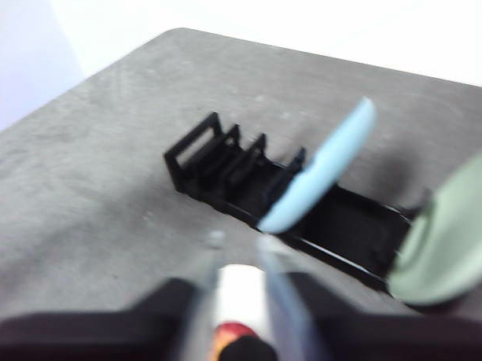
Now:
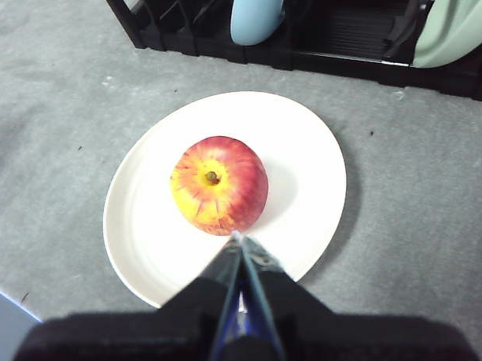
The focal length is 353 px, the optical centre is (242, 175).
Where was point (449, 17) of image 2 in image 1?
[421, 247]
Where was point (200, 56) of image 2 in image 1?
[227, 214]
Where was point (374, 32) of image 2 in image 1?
[365, 235]
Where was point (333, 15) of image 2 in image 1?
[336, 209]
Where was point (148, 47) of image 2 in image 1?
[186, 193]
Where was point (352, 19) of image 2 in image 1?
[350, 217]
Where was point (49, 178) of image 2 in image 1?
[85, 300]
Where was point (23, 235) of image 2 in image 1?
hidden
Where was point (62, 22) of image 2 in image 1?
[117, 146]
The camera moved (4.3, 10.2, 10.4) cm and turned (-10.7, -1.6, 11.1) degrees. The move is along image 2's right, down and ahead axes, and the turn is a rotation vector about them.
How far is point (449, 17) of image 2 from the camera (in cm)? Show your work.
Match in image 1: (421, 247)
Lens distortion: small
With the camera's turn undone = (421, 247) rotated by (10.7, 1.6, -11.1) degrees = (436, 144)
Parallax in y = 144 - 17 = 127 px
Pixels from centre = 144 - 175 = -31 px
Depth = (focal length * move down - pixels from centre * move ahead) / parallax = (353 * 10.2 - (-31) * 10.4) / 127 = (3600.6 - (-322.4)) / 127 = 3923 / 127 = 30.9 cm
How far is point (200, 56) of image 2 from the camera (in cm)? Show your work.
Match in image 1: (227, 214)
Lens distortion: small
With the camera's turn undone = (227, 214) rotated by (10.7, 1.6, -11.1) degrees = (238, 149)
Parallax in y = 149 - 56 = 93 px
Pixels from centre = 149 - 175 = -26 px
Depth = (focal length * move down - pixels from centre * move ahead) / parallax = (353 * 10.2 - (-26) * 10.4) / 93 = (3600.6 - (-270.4)) / 93 = 3871 / 93 = 41.6 cm
